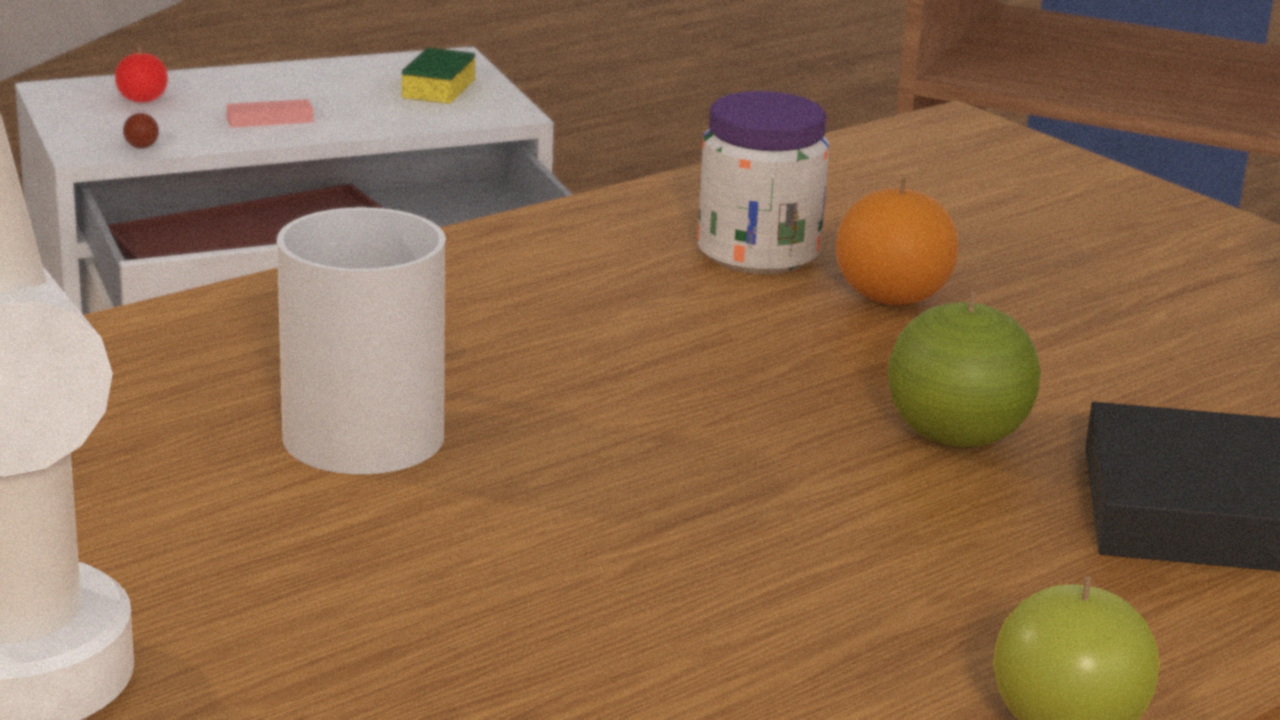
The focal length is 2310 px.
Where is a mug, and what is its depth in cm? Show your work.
Location: (362, 339)
Edges: (361, 208), (361, 473)
Size in the image = 473 - 208 = 265 px
Real size ~ 13.7 cm
Depth = focal length * real size / size in the image = 2310 * 13.7 / 265 = 119.4 cm
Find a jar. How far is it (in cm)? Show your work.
Location: (763, 182)
Edges: (757, 273), (769, 92)
Size in the image = sqrt((769 - 757)**2 + (273 - 92)**2) = 181 px
Real size ~ 11.2 cm
Depth = focal length * real size / size in the image = 2310 * 11.2 / 181 = 142.9 cm
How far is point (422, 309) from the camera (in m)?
1.131
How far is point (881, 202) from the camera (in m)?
1.344
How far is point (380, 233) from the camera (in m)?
1.182
